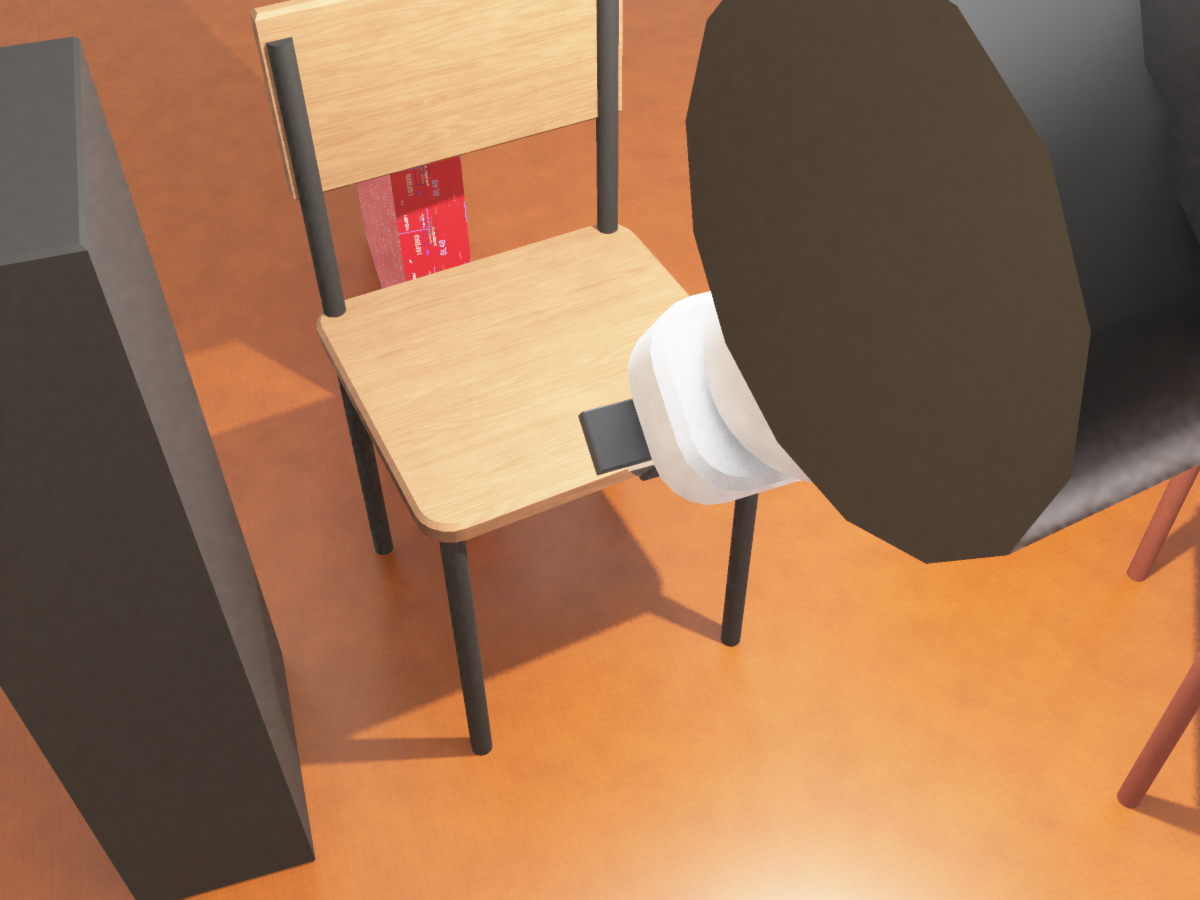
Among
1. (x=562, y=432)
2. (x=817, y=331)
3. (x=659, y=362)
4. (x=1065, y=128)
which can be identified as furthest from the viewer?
(x=562, y=432)

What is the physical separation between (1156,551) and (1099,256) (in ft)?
5.84

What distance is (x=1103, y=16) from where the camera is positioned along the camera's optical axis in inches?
5.92

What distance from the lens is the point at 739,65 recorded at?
0.635 feet

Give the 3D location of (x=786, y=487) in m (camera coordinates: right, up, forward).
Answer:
(0.294, -0.059, 1.945)

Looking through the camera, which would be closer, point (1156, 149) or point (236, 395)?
point (1156, 149)

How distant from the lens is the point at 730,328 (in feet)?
0.75

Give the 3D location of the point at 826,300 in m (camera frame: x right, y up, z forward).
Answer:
(0.036, 0.024, 0.195)

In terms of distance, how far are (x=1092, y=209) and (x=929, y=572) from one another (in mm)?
1747

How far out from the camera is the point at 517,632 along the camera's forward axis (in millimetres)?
1754

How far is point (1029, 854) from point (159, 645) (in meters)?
1.05

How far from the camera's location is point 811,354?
20.5 cm

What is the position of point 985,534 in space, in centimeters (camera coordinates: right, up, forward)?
(5.6, -1.2, 17.8)

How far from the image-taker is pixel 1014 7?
14.8cm

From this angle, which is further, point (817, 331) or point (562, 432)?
point (562, 432)

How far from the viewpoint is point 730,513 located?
190.8 cm

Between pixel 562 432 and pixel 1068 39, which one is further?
pixel 562 432

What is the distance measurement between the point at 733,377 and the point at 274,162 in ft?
8.19

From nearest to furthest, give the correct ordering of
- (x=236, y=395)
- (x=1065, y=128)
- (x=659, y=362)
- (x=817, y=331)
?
(x=1065, y=128)
(x=817, y=331)
(x=659, y=362)
(x=236, y=395)

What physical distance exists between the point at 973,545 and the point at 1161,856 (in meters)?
1.55

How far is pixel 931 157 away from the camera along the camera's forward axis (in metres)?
0.16

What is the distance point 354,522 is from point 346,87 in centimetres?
75.8

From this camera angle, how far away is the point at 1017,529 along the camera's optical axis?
17.1cm
